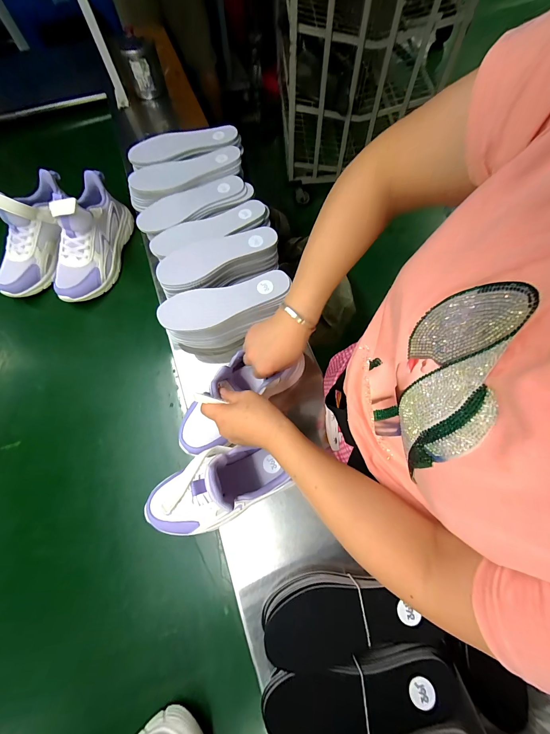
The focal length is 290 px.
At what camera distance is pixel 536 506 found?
0.15m

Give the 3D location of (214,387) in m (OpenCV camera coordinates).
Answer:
(-0.077, 0.027, 0.367)

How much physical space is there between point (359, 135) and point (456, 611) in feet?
6.00

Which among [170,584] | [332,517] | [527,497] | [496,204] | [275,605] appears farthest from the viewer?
[170,584]

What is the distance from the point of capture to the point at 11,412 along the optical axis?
0.50m

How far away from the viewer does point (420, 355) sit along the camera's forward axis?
0.22 metres

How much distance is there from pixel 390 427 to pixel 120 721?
20.66 inches

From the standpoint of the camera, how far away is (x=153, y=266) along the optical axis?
59.2cm

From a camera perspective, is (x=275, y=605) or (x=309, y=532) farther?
(x=309, y=532)

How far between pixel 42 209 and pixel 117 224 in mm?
128

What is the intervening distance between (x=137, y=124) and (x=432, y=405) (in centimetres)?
110.2

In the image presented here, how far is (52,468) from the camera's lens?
47.9cm

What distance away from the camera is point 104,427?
19.81 inches

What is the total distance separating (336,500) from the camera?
27.1cm

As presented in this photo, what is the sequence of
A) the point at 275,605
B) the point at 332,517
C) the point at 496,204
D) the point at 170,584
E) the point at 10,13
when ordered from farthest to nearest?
the point at 10,13 → the point at 170,584 → the point at 275,605 → the point at 332,517 → the point at 496,204

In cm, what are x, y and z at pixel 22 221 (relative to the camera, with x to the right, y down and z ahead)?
(-47.9, -27.5, 54.8)

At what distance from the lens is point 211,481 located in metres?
0.32

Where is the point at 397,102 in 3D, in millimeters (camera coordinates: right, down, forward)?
(526, -1137, 1243)

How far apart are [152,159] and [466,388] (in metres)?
0.73

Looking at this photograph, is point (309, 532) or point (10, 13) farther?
point (10, 13)

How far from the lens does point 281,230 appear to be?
104.2 centimetres

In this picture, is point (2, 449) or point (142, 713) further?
point (2, 449)

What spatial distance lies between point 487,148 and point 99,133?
3.761 ft
